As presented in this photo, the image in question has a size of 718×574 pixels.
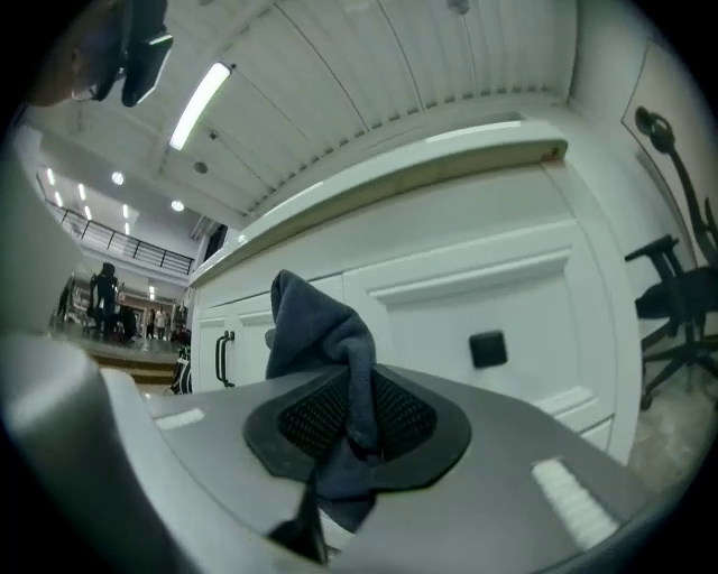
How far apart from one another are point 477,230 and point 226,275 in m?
0.513

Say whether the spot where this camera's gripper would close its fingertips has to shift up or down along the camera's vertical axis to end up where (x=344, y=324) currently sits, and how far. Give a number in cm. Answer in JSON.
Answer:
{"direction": "up", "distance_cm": 2.6}

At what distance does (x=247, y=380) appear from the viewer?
0.247 meters

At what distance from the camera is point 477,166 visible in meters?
0.157

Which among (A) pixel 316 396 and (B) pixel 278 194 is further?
(B) pixel 278 194

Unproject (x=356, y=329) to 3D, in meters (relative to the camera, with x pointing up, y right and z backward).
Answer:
(-0.031, -0.003, -0.110)

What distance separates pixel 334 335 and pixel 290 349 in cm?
3.1

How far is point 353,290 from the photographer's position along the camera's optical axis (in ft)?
0.640

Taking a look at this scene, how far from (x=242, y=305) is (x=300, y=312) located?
272 millimetres

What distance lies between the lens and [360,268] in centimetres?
19.9

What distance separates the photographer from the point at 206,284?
16.57 inches

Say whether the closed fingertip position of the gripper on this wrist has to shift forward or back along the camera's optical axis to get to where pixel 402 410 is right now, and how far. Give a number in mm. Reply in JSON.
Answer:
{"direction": "back", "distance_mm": 36}

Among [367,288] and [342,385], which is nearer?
[342,385]

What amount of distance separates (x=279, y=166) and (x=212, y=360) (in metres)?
2.649

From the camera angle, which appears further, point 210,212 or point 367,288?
point 210,212

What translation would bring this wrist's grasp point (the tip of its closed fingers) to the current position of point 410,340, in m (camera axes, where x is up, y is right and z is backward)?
(-0.003, 0.055, -0.052)

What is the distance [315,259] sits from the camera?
0.237 meters

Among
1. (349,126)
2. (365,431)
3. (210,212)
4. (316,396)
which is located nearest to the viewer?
(316,396)

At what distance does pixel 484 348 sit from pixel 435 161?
7.84 inches

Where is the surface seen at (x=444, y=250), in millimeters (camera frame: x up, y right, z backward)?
(33, 85, -160)

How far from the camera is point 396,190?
0.654 ft

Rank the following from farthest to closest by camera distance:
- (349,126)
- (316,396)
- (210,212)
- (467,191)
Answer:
(210,212)
(349,126)
(467,191)
(316,396)

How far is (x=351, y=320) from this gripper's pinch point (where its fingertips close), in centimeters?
2.9

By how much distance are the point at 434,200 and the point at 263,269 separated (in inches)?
11.90

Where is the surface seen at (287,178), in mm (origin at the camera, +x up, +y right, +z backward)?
(1625, -1144, -2266)

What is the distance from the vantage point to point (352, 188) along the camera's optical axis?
199 mm

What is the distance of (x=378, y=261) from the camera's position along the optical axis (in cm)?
19.2
